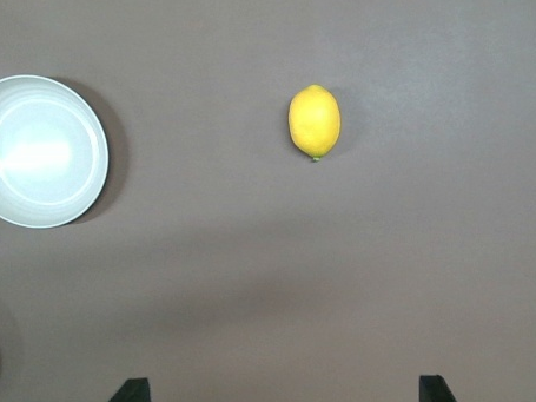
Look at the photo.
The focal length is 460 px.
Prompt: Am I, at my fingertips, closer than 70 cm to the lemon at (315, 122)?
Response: yes

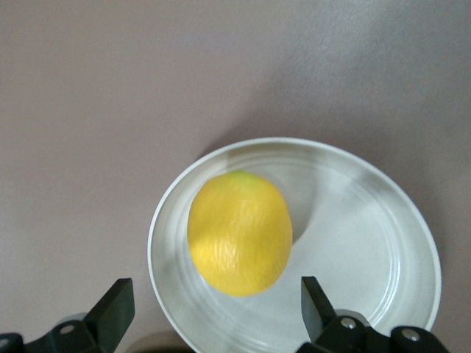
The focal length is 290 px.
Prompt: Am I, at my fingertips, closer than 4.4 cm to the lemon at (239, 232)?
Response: yes

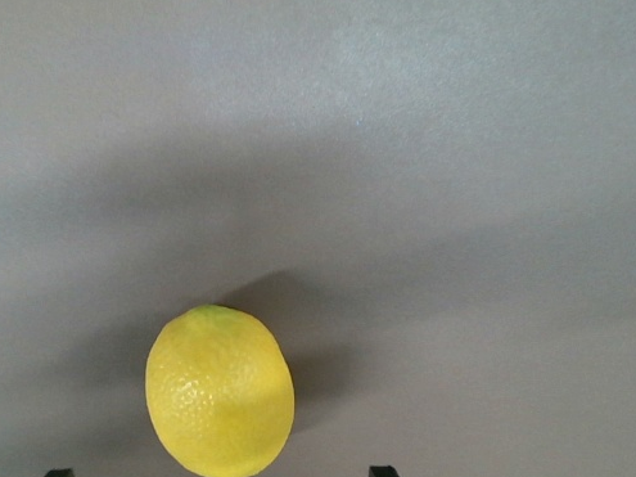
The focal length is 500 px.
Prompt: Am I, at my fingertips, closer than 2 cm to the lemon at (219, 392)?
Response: no

